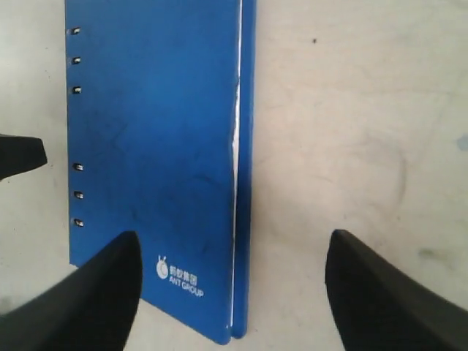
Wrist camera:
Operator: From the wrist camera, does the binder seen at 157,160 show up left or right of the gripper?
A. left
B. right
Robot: A. left
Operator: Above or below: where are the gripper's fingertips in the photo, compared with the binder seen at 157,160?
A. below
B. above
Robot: A. below
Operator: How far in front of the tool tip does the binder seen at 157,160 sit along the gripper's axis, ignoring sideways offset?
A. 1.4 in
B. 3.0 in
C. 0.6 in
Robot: B. 3.0 in
